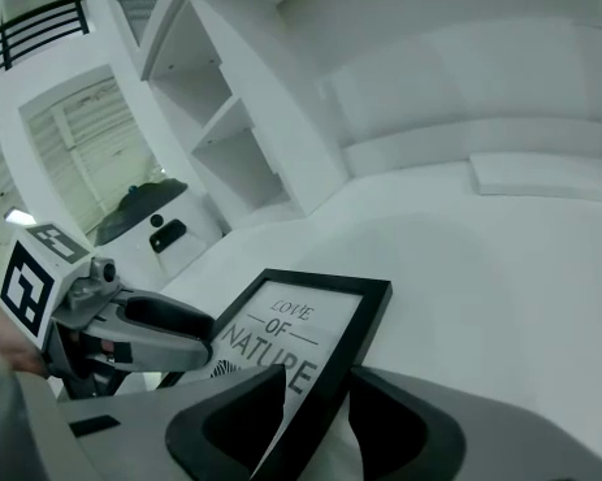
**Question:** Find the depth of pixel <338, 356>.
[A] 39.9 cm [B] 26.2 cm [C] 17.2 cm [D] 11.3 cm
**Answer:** D

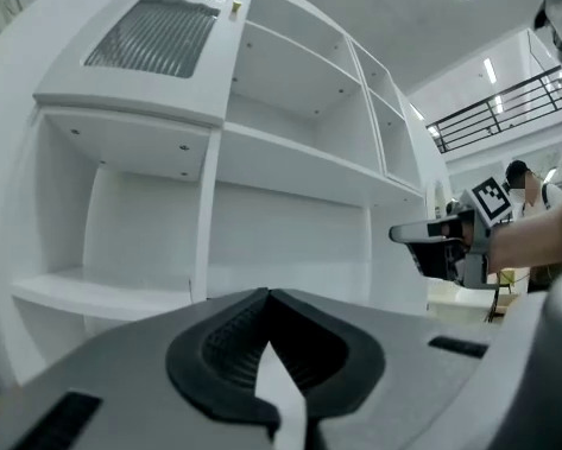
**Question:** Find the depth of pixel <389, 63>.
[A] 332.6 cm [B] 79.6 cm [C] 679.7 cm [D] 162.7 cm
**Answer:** A

